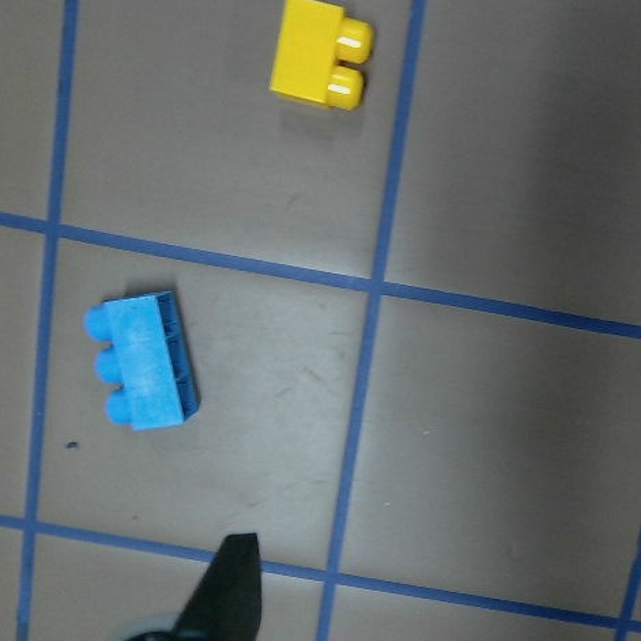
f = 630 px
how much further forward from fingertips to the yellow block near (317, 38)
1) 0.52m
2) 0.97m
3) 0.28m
3)
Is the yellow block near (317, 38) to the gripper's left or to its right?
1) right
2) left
2)
